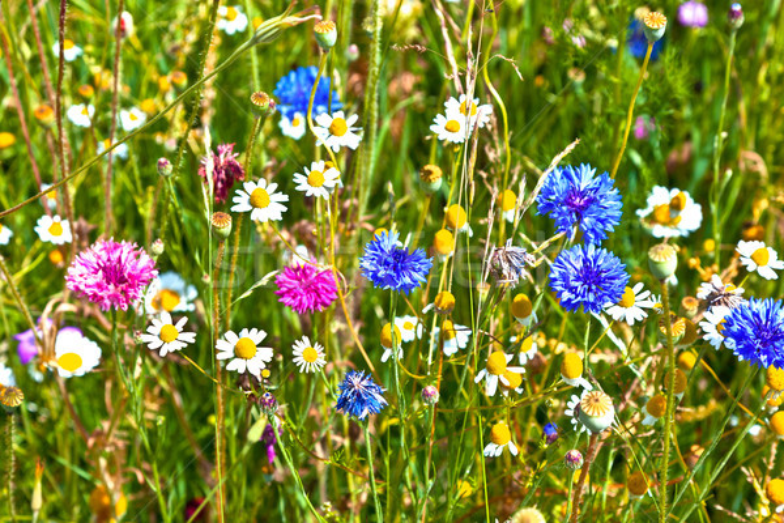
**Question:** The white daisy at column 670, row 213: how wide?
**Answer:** 34mm

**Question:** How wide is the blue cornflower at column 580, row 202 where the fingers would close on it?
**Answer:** 39mm

